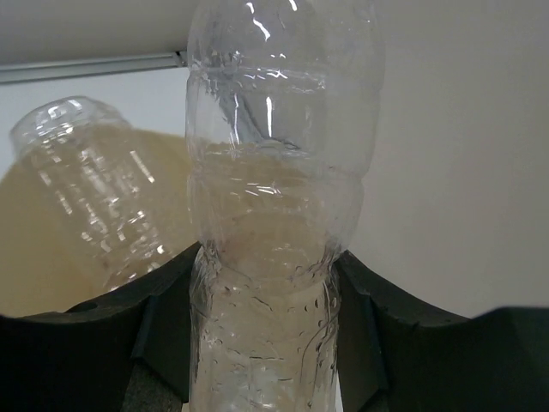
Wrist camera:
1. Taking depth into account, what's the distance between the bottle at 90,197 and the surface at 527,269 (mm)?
329 millimetres
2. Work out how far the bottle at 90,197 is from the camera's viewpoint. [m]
0.179 metres
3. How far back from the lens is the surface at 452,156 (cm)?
31.1 centimetres
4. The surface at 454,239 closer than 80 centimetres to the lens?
yep
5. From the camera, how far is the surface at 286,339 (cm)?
10.8 centimetres
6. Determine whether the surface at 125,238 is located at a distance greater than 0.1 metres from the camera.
yep
